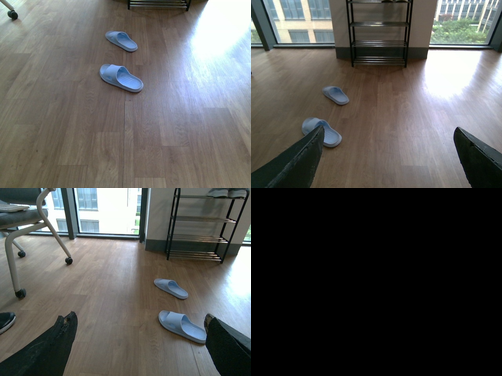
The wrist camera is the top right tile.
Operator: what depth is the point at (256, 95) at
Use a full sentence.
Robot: The point at (256, 95) appears at a camera distance of 1014 mm.
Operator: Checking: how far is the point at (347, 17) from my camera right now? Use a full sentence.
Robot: Relative to the camera, the point at (347, 17) sits at a depth of 1383 mm.
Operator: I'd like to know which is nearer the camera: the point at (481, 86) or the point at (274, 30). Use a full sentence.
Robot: Weighing the point at (481, 86) against the point at (274, 30) for camera distance, the nearer is the point at (481, 86).
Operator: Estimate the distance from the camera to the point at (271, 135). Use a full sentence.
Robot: The distance between the camera and the point at (271, 135) comes out to 737 mm.
